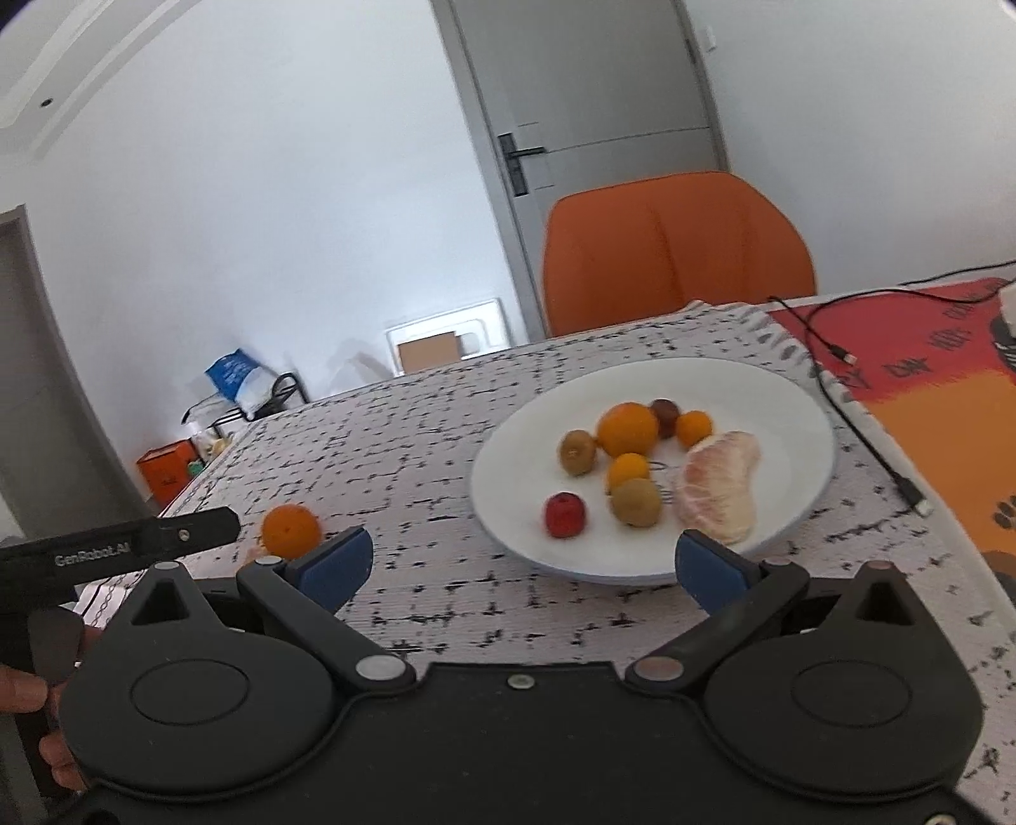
With the white plate located at <516, 471> as the reference, is the peeled segment to its left or right in the image?
right
Quick check: is the brownish fruit located at <636, 502> narrow enough for fingers that open to 0.4 in?
no
For grasp planning: is the width of the red fruit located at <562, 511> more than 0.4 in?
yes
How should the red fruit located at <562, 511> be displaced, using the camera's left/right, up/down and forward/back directions, so that it sits where the brownish fruit located at <636, 502> is?
1.5 in to the right, 0.2 in up and 0.4 in back
